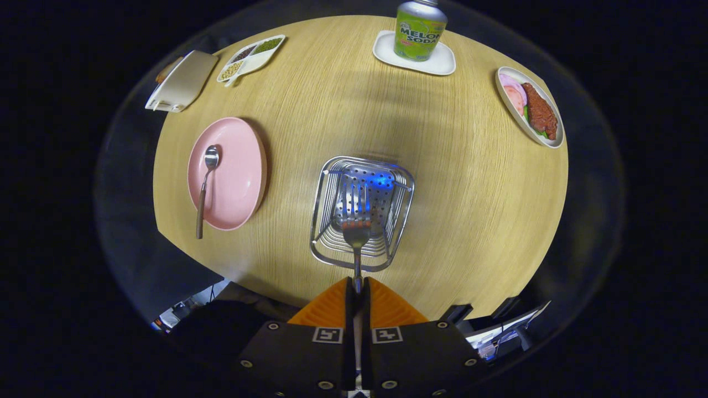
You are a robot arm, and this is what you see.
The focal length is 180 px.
The depth of the pink plate @ (238, 171) minus the depth of the surface at (498, 158) comes out to 0.045 m.
Relative to the camera, the surface at (322, 90) sits at a depth of 0.212 m.
The range from the camera to the surface at (500, 191) is 0.216 m.
